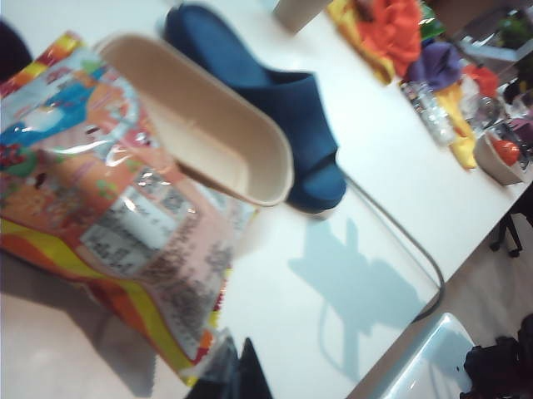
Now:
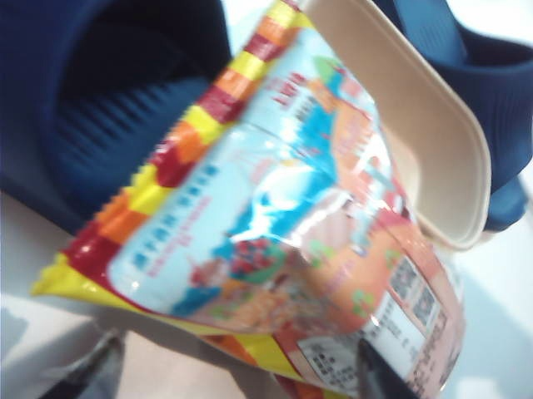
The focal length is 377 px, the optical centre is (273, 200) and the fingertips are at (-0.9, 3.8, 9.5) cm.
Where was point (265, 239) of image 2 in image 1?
[17, 144]
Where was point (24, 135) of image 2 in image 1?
out of view
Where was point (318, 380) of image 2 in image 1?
[102, 266]
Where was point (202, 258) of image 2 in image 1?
out of view
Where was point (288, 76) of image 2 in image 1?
[57, 69]
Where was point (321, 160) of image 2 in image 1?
[74, 108]
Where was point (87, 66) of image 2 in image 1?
out of view
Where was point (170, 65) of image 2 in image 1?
out of view
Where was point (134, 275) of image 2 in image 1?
out of view
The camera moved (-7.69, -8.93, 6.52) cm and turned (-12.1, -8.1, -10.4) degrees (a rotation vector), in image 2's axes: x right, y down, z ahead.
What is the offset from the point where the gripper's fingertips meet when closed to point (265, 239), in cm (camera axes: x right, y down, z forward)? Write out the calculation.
In image 1: (17, 144)
Lens distortion: small
Without the rotation = (17, 144) rotated by (12.1, 8.1, 10.4) degrees = (95, 26)
Shift in y = 26 − 239 = -213 px
Pixels from centre = 26 − 200 = -174 px
Depth = (focal length × move down − pixels from centre × move ahead) ÷ shift = (377 × (-8.93) − (-174) × 6.52) ÷ (-213) = (-3366.61 − (-1134.48)) ÷ (-213) = -2232.13 ÷ (-213) = 10.5 cm
Right of the camera = (x − centre x) × depth ÷ focal length = (265 − 273) × 10.5 ÷ 377 = -0.2 cm
Down from the camera = (y − centre y) × depth ÷ focal length = (239 − 200) × 10.5 ÷ 377 = 1.1 cm
From the fingertips = (right, down, depth) − fingertips = (-0.2, 1.1, 10.5) − (-0.9, 3.8, 9.5) = (0.7, -2.7, 1.0) cm
Between the fingers? no
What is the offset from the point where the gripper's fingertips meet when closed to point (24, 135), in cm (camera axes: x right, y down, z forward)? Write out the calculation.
In image 1: out of view, so can't triangulate
Depth ≈ 11.3 cm
Right of the camera = (x − centre x) × depth ÷ focal length = (24 − 273) × 11.3 ÷ 377 = -7.5 cm
Down from the camera = (y − centre y) × depth ÷ focal length = (135 − 200) × 11.3 ÷ 377 = -1.9 cm
From the fingertips = (right, down, depth) − fingertips = (-7.5, -1.9, 11.3) − (-0.9, 3.8, 9.5) = (-6.6, -5.7, 1.8) cm
Between the fingers? no
